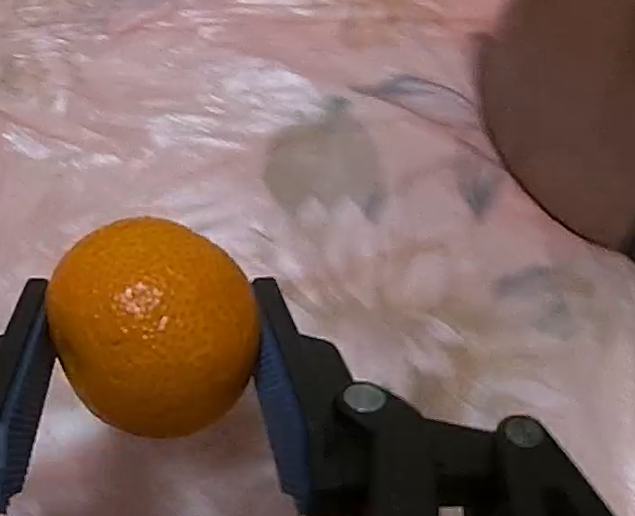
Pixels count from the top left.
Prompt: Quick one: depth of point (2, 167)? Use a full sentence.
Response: The range from the camera to point (2, 167) is 7.7 inches.

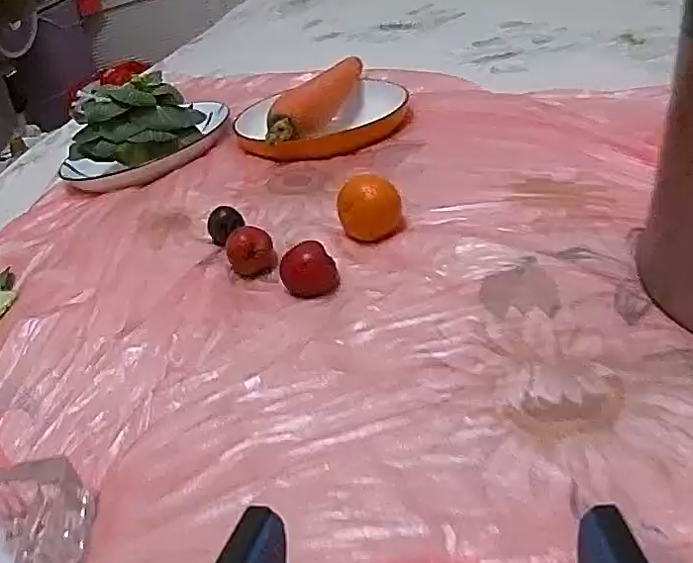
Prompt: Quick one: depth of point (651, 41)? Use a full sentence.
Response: The range from the camera to point (651, 41) is 28.7 inches.

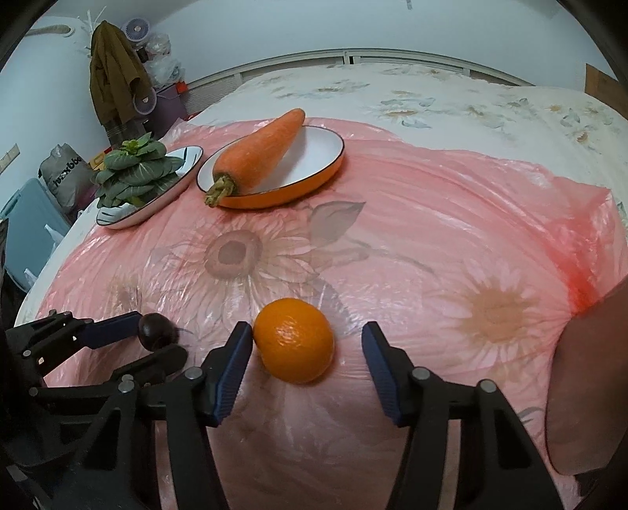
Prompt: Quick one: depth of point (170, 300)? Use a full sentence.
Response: The range from the camera to point (170, 300) is 6.3 inches.

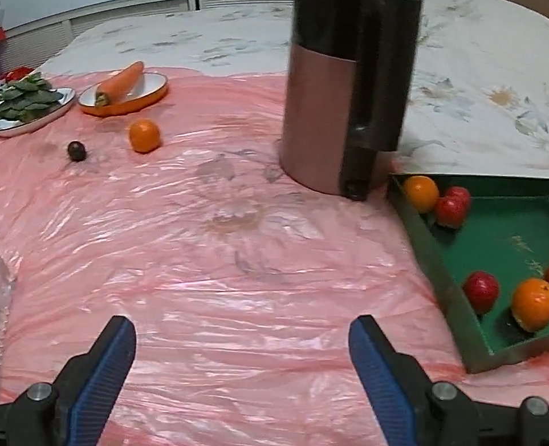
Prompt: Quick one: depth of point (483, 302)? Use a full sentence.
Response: The range from the camera to point (483, 302) is 9.2 inches.

